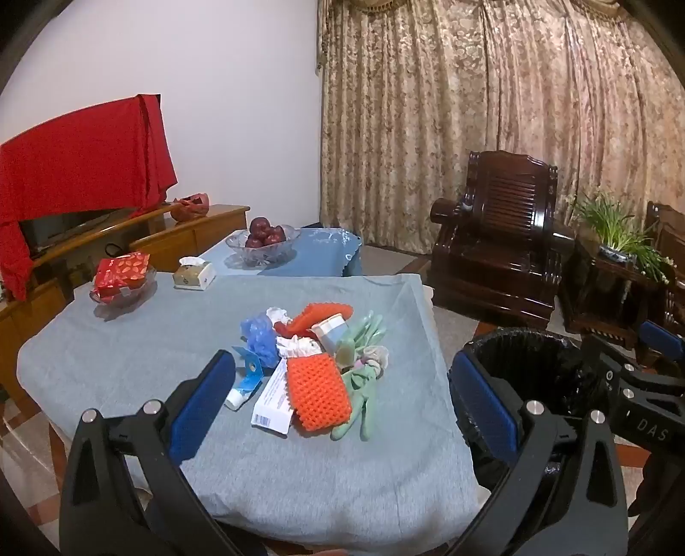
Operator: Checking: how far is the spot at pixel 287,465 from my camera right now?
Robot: Roughly 27 cm.
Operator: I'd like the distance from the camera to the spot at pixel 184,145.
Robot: The depth is 144 cm.
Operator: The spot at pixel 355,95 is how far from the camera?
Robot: The camera is 215 cm from the spot at pixel 355,95.
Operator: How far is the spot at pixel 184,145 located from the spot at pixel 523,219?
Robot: ~247 cm
